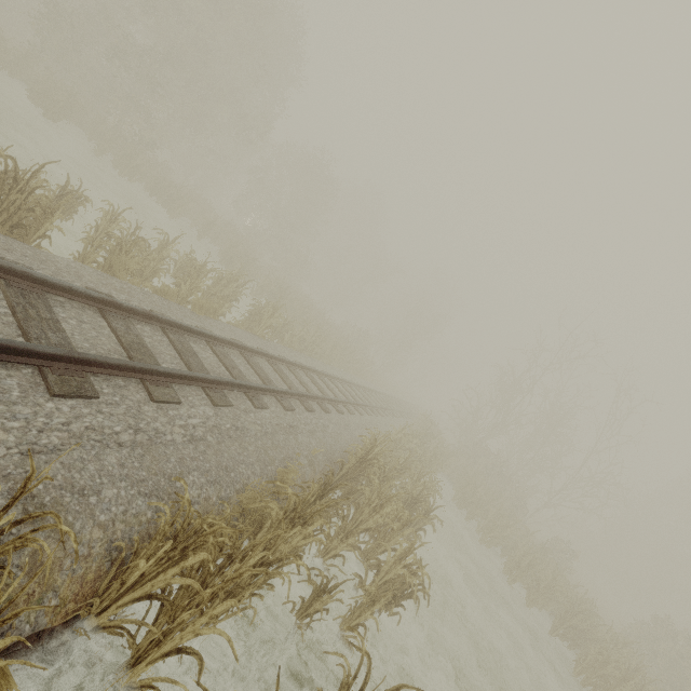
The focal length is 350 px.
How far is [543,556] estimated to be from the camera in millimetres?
16594

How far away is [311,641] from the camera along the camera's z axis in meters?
4.99

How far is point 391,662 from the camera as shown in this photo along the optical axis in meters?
5.88

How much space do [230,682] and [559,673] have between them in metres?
12.5

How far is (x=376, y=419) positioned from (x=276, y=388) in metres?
8.42

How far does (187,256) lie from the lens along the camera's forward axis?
11.6 meters

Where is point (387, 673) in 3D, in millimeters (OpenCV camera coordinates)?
(675, 5324, 5613)

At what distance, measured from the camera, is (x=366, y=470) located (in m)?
8.00

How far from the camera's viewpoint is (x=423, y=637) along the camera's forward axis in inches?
281

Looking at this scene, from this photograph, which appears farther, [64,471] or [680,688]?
[680,688]

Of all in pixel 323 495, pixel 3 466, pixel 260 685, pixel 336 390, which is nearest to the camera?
pixel 3 466

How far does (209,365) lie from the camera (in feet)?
22.5

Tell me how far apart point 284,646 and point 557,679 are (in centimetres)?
1091

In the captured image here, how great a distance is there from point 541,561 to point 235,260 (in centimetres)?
2086

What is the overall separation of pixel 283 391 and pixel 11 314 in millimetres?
5125

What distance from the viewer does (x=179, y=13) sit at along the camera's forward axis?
17453 millimetres

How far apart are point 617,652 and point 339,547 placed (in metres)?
13.8

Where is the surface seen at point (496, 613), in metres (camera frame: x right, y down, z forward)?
(4.72, 8.41, 10.84)

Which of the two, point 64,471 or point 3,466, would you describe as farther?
point 64,471

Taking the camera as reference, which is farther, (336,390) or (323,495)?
(336,390)

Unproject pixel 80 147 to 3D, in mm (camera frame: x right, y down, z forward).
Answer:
(-13150, -9829, 17141)

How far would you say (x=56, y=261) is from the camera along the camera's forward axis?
5867 millimetres

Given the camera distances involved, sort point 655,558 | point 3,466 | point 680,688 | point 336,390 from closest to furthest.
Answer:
1. point 3,466
2. point 336,390
3. point 680,688
4. point 655,558
